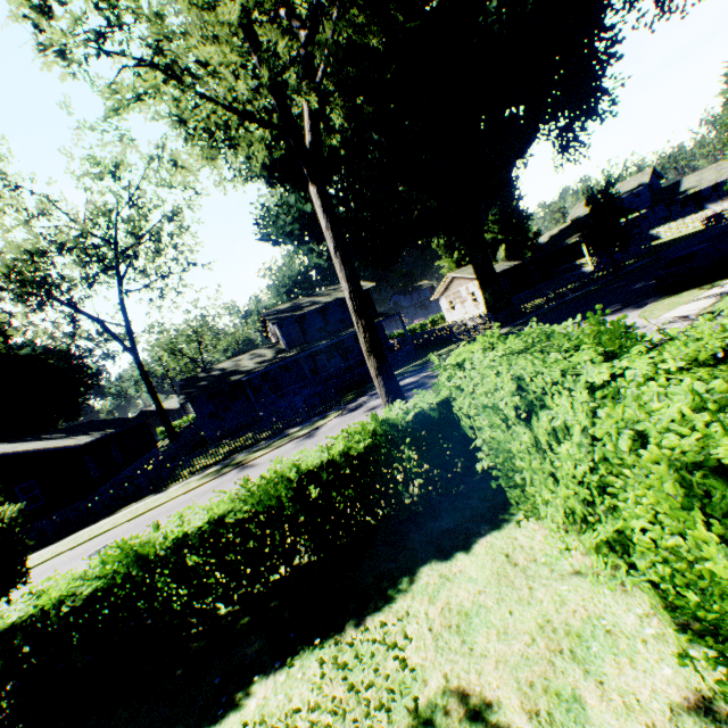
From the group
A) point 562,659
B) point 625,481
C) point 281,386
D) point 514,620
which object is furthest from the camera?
point 281,386

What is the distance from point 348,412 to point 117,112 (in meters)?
16.6

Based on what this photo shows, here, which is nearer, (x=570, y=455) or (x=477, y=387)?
(x=570, y=455)

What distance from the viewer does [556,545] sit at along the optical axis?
5.54 m

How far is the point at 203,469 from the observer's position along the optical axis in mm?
23203

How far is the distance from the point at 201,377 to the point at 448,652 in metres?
36.0

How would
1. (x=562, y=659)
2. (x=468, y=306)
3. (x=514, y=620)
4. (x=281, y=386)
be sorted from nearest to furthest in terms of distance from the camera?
(x=562, y=659)
(x=514, y=620)
(x=281, y=386)
(x=468, y=306)

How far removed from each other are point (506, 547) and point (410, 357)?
93.8 ft

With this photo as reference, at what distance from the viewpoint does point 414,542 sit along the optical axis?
23.1 feet

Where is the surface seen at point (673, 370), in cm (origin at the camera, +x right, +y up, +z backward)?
(266, -5, -312)

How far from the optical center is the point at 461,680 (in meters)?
4.18

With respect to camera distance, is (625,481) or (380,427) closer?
(625,481)

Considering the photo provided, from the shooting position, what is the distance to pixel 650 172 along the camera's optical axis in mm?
54438

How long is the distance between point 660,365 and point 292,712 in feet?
19.1

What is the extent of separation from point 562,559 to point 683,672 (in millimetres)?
1823

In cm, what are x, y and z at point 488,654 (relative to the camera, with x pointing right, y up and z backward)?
(149, -347, -435)

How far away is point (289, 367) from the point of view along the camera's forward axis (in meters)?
35.6

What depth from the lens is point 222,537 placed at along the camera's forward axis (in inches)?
255

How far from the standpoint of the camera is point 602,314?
4668 millimetres

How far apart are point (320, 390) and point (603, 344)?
2791 centimetres

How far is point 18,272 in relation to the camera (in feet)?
98.6

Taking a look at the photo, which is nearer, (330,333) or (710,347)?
(710,347)

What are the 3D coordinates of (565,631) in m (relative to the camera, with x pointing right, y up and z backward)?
(2.35, -3.12, -4.24)
